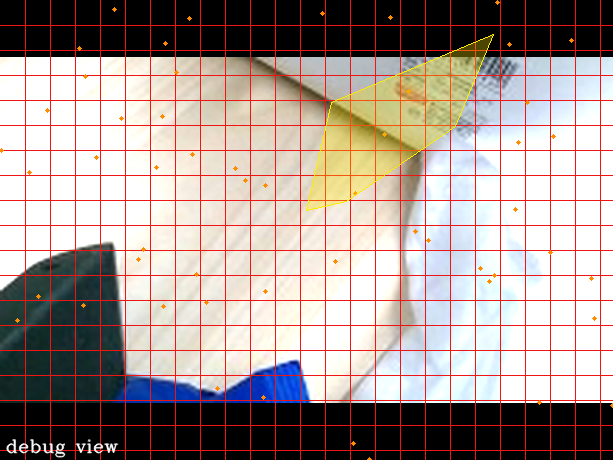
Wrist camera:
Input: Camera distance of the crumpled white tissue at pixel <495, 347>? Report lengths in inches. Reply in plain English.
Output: Maybe 6 inches.
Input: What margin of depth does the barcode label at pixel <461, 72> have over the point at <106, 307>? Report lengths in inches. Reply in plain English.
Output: Depth difference is 3 inches.
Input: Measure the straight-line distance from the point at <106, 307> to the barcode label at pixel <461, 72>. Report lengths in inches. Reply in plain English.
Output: Around 4 inches.
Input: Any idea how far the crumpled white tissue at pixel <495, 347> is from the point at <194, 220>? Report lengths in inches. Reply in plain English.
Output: My estimate is 4 inches.
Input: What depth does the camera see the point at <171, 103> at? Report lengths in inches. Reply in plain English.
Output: It's about 8 inches away.
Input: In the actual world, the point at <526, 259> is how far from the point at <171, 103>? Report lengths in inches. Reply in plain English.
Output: My estimate is 5 inches.
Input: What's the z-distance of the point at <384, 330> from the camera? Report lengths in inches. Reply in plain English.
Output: The camera is 7 inches from the point at <384, 330>.
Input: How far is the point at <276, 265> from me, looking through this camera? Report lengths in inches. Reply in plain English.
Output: Approximately 7 inches.
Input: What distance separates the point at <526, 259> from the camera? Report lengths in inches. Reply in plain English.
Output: Its depth is about 7 inches.
